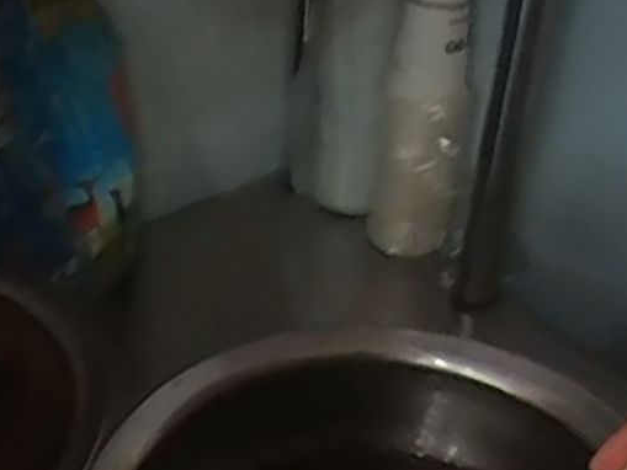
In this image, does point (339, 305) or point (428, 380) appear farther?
point (339, 305)

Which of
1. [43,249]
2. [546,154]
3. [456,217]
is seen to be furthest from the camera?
[456,217]

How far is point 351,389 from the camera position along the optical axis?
2.069 feet

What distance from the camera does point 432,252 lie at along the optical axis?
0.906 meters

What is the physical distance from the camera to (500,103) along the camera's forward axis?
0.794 metres

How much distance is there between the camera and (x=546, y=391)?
593 mm

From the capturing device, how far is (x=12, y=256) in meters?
0.695

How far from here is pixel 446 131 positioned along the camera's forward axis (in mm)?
880

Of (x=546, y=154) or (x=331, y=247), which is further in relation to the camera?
(x=331, y=247)

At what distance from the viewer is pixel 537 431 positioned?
23.67 inches

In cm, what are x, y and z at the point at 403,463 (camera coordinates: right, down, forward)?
(6.0, 15.2, 65.5)

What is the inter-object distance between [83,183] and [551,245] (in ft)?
1.389

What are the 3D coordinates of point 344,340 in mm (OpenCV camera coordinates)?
(19, 65, 610)

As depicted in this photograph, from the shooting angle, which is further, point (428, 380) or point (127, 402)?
point (127, 402)

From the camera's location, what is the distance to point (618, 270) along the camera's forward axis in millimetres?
887

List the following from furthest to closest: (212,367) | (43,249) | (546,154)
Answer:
(546,154)
(43,249)
(212,367)

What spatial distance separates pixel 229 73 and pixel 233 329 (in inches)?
10.57

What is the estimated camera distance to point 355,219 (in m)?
0.971

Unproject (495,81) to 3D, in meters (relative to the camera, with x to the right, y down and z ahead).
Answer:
(0.147, -0.124, 0.791)

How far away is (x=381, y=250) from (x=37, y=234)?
355 millimetres

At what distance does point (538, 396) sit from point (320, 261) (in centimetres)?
43.1

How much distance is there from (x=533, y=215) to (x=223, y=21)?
1.145ft

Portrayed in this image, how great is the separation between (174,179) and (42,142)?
0.314 meters
